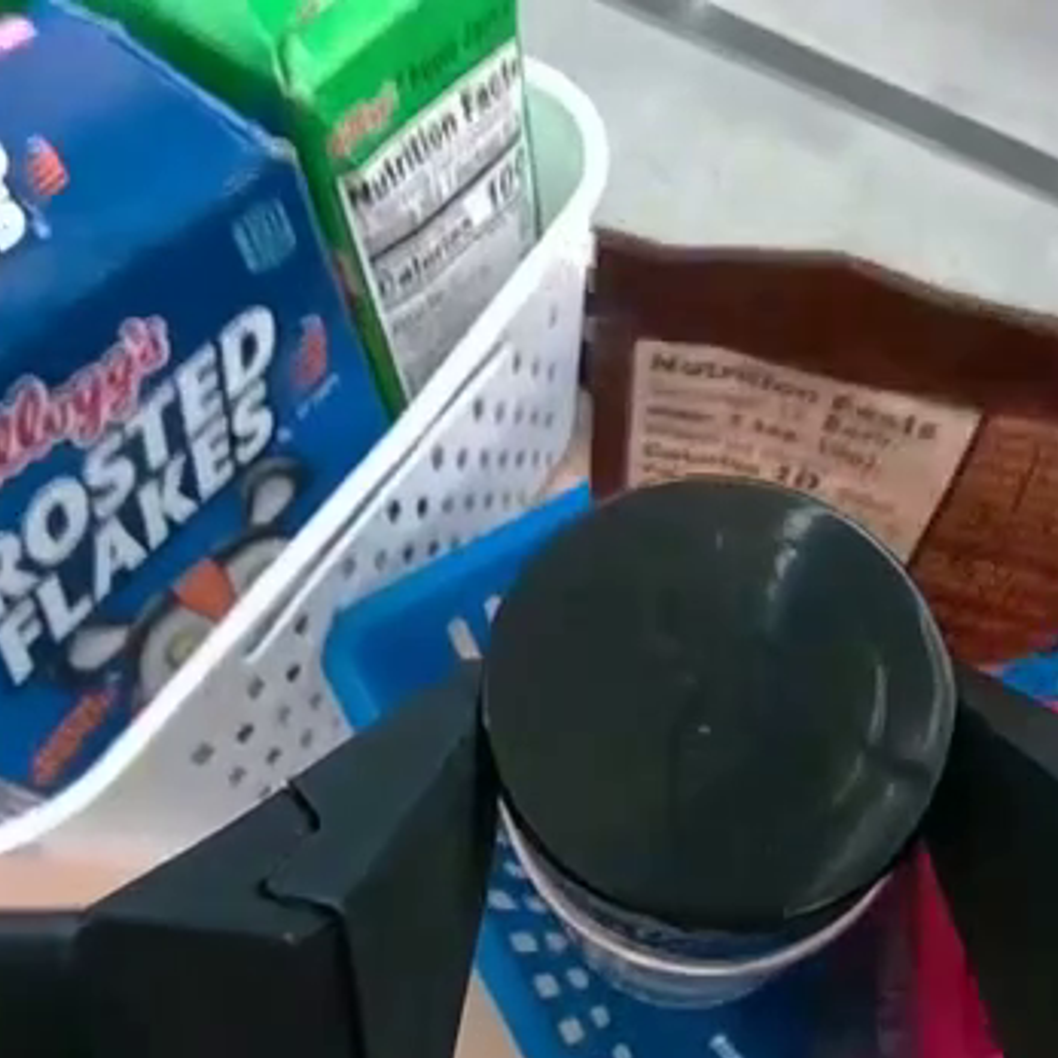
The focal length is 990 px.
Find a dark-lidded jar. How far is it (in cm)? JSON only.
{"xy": [721, 675], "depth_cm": 8.6}
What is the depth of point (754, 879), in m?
0.08
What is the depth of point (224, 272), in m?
0.11
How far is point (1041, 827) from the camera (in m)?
0.08
